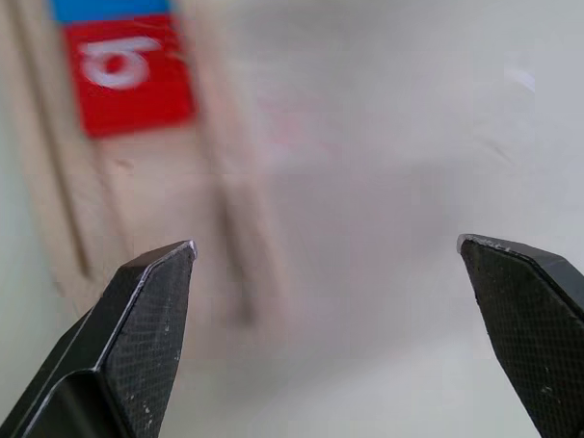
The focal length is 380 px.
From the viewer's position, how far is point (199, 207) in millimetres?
109

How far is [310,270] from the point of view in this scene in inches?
4.61

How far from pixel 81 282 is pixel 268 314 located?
5.3 cm

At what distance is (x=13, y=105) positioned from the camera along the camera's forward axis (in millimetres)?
99

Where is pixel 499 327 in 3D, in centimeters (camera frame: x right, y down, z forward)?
(4.7, 2.5, 8.6)

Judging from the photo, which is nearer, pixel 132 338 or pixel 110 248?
pixel 132 338

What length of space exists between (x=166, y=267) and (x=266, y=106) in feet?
0.197

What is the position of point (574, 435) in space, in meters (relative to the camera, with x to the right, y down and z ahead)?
(0.047, 0.036, 0.064)

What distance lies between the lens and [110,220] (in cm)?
10.4

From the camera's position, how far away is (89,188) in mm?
102

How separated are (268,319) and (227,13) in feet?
0.305

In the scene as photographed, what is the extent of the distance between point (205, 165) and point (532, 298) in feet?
0.282

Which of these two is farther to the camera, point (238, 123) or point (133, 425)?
point (238, 123)

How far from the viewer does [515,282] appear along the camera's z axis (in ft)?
0.258

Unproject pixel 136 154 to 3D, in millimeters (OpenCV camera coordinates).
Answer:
(-44, -18, 106)

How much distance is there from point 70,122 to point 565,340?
0.122 metres

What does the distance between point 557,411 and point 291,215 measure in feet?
0.252

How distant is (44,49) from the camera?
100 millimetres

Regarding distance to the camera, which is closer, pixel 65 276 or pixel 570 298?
pixel 570 298

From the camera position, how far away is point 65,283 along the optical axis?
10.0 centimetres

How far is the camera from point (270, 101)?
11.6cm
